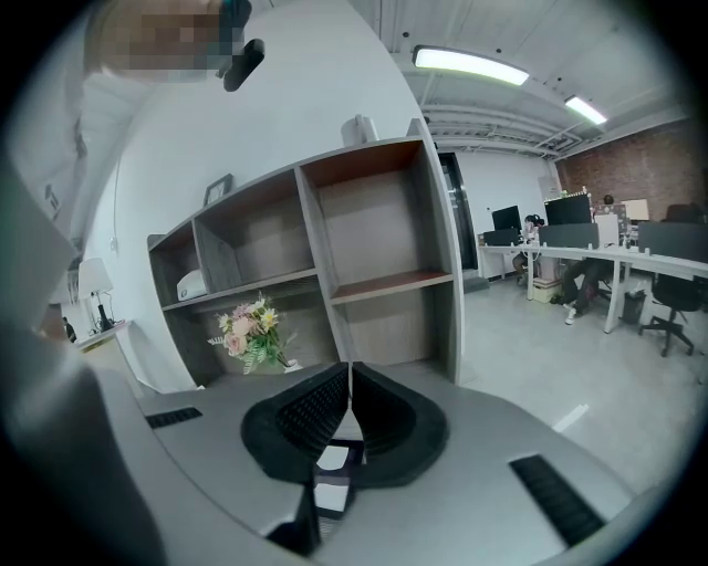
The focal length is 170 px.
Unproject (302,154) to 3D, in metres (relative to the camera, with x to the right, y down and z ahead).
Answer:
(-0.144, -0.358, 0.393)

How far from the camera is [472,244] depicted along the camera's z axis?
2753mm

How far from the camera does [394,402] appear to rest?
0.066 meters

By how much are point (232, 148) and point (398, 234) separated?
62.1cm

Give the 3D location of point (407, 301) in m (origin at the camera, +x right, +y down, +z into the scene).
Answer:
(0.148, 0.056, 0.443)

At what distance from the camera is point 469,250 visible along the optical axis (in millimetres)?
2836

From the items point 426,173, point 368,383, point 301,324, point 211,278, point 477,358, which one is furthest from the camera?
point 477,358

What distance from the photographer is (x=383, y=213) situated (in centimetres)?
40.6

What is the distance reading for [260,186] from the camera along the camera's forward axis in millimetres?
308

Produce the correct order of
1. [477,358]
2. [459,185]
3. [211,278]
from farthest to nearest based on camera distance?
[459,185], [477,358], [211,278]

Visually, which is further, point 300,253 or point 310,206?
point 300,253

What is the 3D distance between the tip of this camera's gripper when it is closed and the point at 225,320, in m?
0.335

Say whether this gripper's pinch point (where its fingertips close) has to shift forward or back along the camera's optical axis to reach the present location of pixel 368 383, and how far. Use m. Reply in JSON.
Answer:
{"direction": "back", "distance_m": 0.022}

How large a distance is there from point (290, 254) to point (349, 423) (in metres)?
0.449

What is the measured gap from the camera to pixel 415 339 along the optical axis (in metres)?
0.460

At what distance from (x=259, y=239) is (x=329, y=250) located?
0.228m

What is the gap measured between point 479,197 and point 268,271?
3687 millimetres

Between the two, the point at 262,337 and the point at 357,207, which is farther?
the point at 357,207

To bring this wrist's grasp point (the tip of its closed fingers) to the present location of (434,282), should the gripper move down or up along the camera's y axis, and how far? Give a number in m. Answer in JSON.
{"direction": "up", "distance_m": 0.050}

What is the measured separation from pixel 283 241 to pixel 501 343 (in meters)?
1.974

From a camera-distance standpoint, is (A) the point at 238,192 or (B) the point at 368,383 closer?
(B) the point at 368,383

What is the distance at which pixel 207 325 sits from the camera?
1.691 ft

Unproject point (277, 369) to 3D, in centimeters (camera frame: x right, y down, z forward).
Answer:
(-27.4, 31.9, 52.7)

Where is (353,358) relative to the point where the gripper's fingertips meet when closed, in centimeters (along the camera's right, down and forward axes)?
(0.7, 15.3, 31.2)

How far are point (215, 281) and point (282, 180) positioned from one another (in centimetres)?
31.2

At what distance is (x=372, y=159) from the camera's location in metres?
0.311

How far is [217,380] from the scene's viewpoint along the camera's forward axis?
49.9 centimetres
